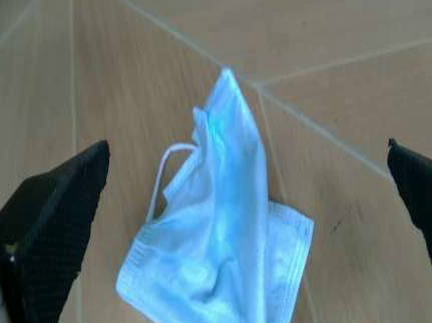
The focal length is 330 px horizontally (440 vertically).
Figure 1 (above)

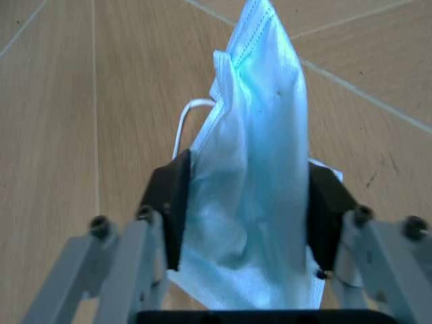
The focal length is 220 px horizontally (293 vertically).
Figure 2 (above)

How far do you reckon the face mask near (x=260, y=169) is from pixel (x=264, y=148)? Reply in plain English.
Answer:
Around 0.009 m.
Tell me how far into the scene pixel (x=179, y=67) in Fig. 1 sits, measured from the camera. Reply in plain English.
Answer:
0.259 m or so.
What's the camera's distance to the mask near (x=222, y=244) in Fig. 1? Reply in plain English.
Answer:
I'd say 0.185 m.
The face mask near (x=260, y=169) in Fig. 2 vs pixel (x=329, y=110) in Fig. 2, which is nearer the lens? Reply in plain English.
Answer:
The face mask near (x=260, y=169) in Fig. 2 is closer.
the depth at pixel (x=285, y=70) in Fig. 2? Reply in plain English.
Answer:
Depth: 0.120 m.
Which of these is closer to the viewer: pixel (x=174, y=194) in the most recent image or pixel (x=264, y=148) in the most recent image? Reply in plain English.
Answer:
Pixel (x=174, y=194) in the most recent image is closer to the camera.
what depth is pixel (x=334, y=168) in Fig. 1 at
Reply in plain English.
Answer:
The camera is 0.232 m from pixel (x=334, y=168) in Fig. 1.
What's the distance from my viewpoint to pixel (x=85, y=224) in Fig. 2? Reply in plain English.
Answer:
Maybe 0.146 m.
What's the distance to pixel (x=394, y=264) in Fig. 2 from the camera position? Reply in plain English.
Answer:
0.062 m, roughly.
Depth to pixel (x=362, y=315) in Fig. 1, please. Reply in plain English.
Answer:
0.202 m or so.
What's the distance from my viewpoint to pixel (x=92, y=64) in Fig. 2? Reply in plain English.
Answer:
It's 0.182 m away.
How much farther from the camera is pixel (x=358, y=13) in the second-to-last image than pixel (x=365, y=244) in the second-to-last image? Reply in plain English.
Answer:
It's 0.058 m deeper.
